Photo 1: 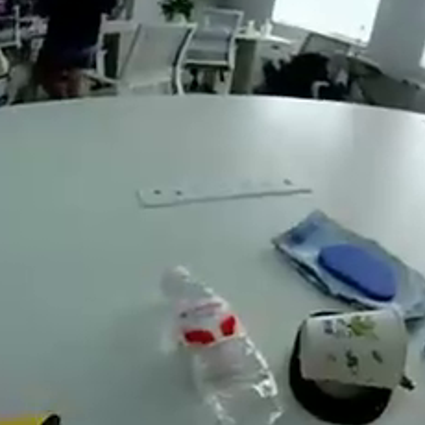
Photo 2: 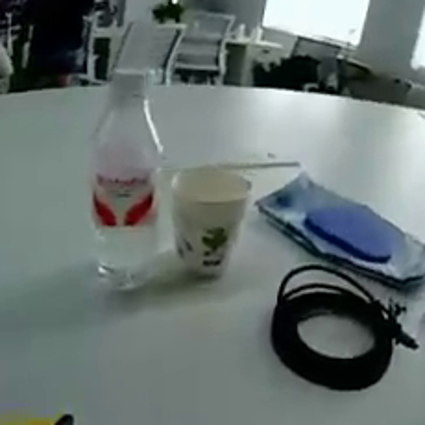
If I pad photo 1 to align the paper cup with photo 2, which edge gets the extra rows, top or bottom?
bottom
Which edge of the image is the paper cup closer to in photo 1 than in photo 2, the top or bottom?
bottom
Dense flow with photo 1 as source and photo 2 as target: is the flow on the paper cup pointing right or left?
left
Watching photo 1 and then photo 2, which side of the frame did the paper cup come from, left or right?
right
